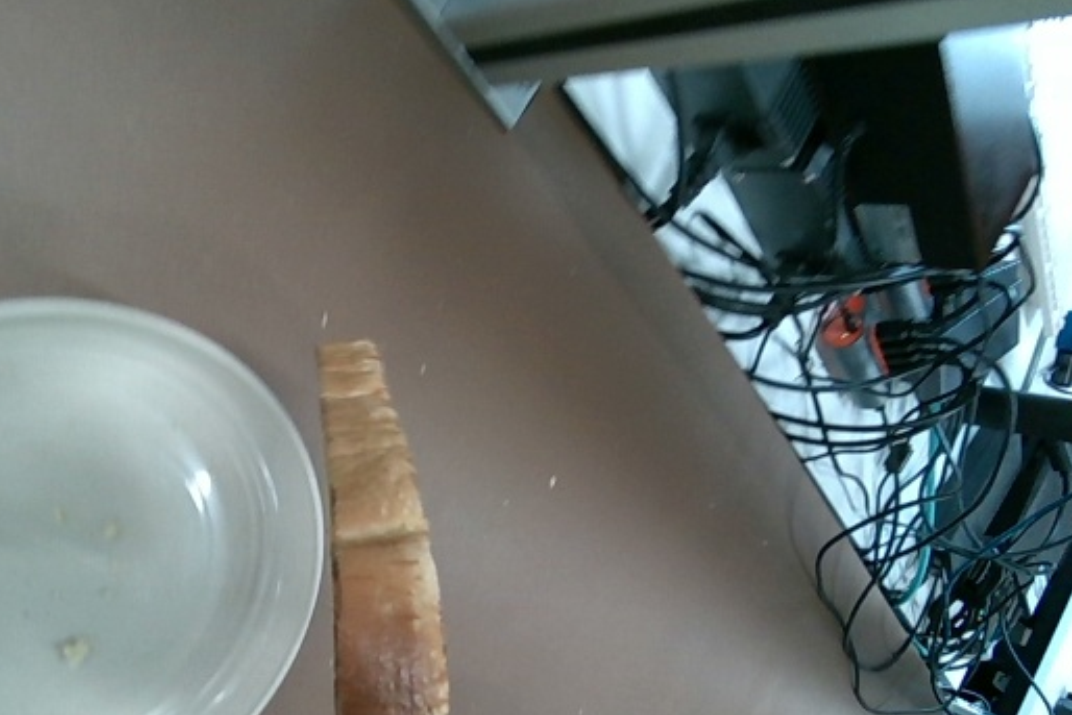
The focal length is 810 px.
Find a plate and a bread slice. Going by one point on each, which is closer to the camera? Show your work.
Plate: at (46, 509), depth ~ 28.0 cm
Bread slice: at (384, 578), depth ~ 12.8 cm
Depths: 12.8 < 28.0
Answer: bread slice
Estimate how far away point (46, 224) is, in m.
0.268
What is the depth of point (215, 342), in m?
0.315
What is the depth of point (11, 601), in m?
0.279
